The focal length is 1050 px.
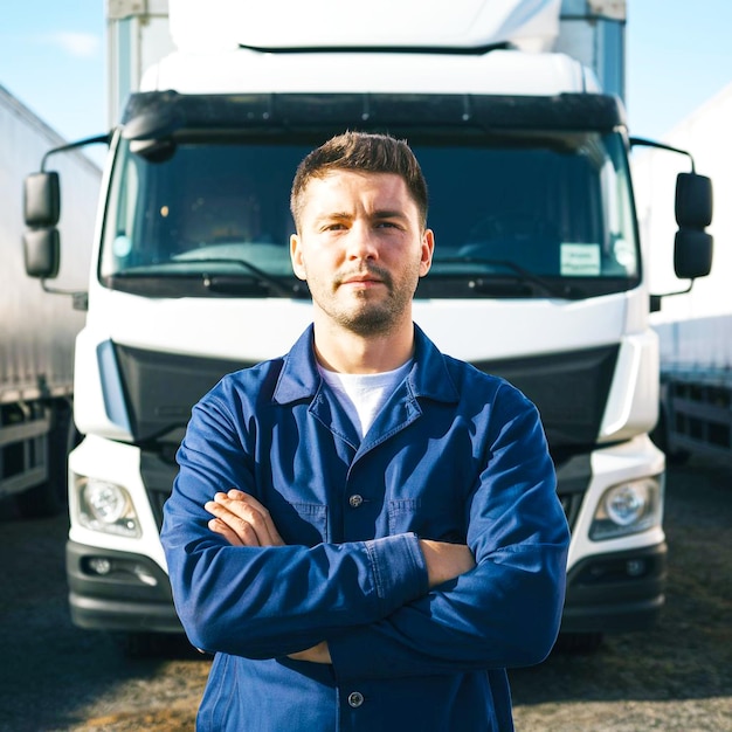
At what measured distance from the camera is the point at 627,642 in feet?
18.1

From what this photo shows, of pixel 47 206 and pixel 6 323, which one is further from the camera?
pixel 6 323

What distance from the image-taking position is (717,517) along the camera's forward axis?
9.55 metres

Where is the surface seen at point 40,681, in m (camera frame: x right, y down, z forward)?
(-1.48, 1.43, 4.79)

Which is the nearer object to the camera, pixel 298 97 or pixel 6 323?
pixel 298 97

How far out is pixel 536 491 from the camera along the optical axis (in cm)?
208

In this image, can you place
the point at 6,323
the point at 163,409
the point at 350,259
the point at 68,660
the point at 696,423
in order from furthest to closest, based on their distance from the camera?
the point at 696,423 → the point at 6,323 → the point at 68,660 → the point at 163,409 → the point at 350,259

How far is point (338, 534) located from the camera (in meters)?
2.02

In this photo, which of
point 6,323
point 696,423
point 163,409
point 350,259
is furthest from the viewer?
point 696,423

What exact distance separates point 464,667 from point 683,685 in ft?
10.3

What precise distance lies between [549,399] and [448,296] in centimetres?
58

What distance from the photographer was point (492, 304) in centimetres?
423

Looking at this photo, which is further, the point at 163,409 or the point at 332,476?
the point at 163,409

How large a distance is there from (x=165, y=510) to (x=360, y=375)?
1.62 ft

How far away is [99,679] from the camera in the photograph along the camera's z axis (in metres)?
4.84

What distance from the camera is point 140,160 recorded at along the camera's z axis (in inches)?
178

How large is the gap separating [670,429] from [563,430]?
842cm

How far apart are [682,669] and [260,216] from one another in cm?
289

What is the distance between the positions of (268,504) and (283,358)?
1.04 ft

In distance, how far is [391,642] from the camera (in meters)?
1.94

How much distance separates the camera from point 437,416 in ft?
6.72

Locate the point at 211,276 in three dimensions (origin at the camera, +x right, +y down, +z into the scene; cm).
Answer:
(-63, -36, 425)

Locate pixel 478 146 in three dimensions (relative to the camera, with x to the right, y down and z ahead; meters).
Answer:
(0.48, -0.93, 4.49)
